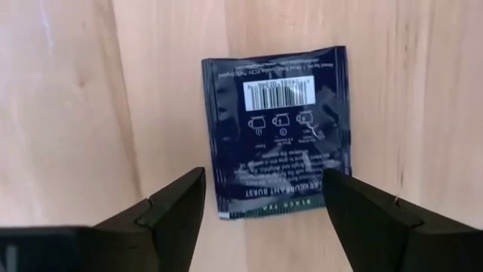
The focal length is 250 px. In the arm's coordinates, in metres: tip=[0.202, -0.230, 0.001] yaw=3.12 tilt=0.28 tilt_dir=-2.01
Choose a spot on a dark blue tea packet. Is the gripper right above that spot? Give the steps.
Dark blue tea packet: at (275, 132)
Spot straight below the gripper: (264, 179)
Error right in the picture ≈ 0.005 m
Error up in the picture ≈ 0.021 m
Picture right, in the arm's axes = (cos(yaw), sin(yaw)) = (cos(3.12), sin(3.12)) = (-1.000, 0.022)
Picture up, in the arm's axes = (-sin(yaw), cos(yaw)) = (-0.022, -1.000)
Move = error right * picture right + error up * picture up = 0.005 * (-1.000, 0.022) + 0.021 * (-0.022, -1.000) = (-0.005, -0.021) m
Goal = tip + move = (0.202, -0.230) + (-0.005, -0.021) = (0.197, -0.251) m
Length of the move = sqrt((-0.005)^2 + (-0.021)^2) = 0.022 m
Lined up (within 0.02 m)? 0.022 >= 0.02, so no
